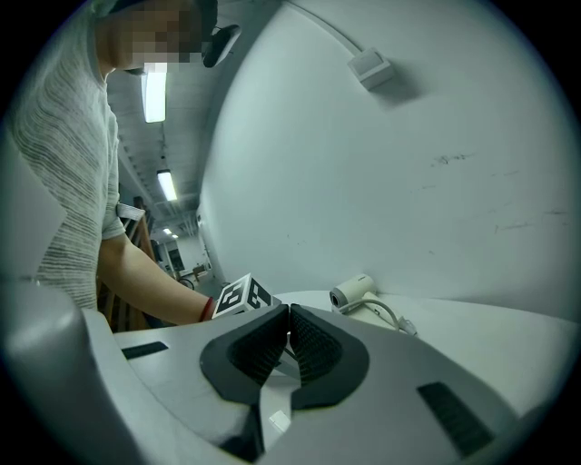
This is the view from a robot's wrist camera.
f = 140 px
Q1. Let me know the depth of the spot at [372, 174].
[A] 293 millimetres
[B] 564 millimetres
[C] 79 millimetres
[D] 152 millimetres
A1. A

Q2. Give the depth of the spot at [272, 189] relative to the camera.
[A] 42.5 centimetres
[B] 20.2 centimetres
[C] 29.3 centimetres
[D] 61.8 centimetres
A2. D

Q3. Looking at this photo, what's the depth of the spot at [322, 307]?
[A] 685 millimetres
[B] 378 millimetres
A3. B

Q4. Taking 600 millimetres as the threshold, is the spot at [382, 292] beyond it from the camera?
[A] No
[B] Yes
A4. A

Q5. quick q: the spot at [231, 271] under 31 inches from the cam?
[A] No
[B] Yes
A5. A

